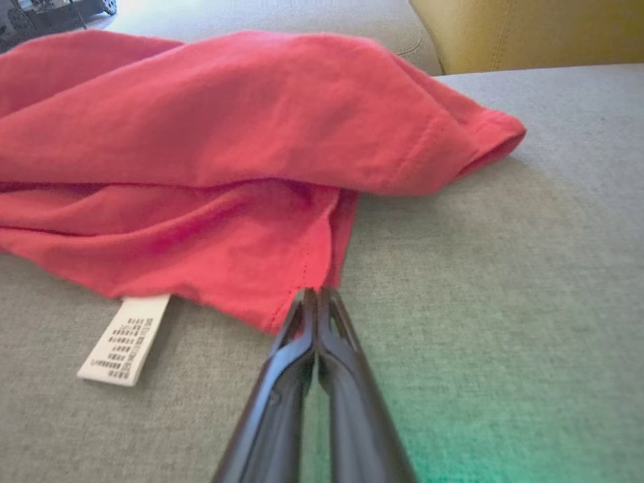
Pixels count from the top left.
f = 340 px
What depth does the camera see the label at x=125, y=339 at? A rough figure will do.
about 13cm
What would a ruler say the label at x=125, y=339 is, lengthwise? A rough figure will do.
about 3cm
